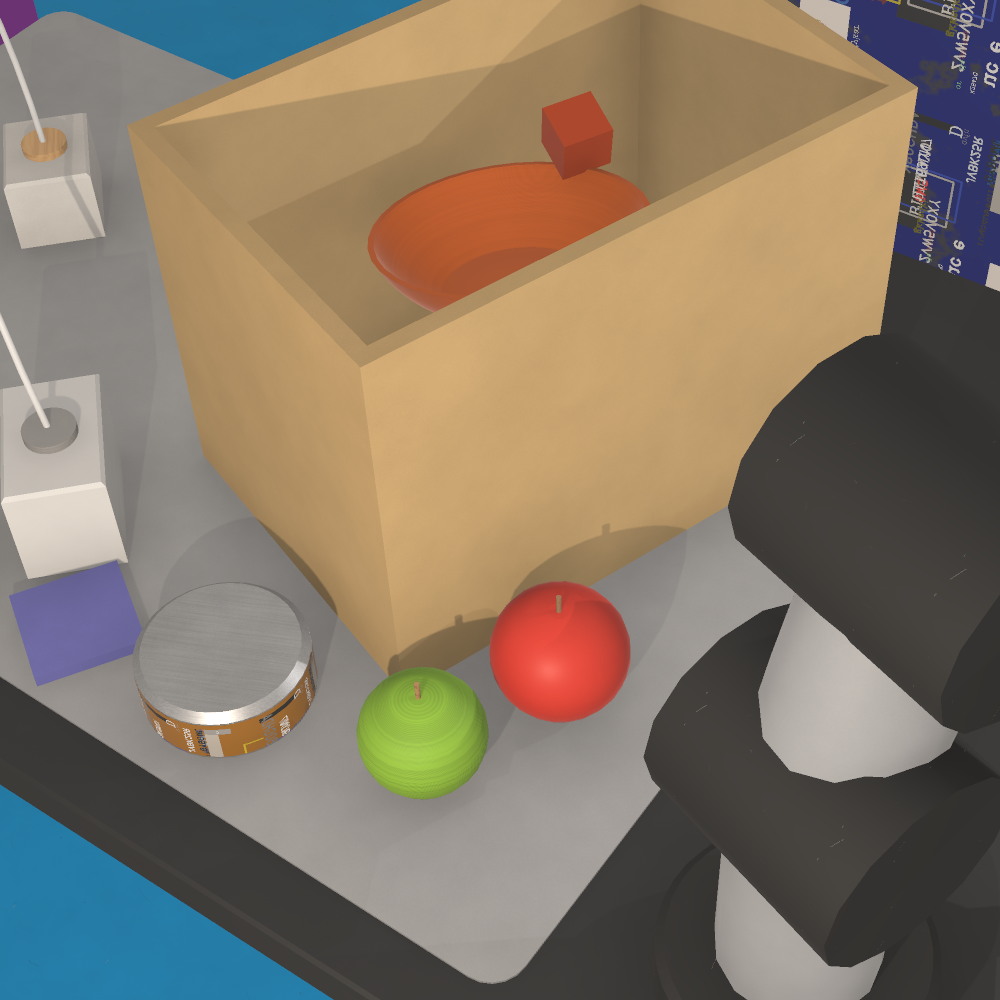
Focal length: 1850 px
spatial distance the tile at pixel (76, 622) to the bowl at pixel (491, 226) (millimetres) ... 291
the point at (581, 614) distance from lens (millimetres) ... 848
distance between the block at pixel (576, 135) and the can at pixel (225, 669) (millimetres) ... 313
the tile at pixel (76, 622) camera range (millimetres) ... 924
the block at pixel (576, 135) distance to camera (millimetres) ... 917
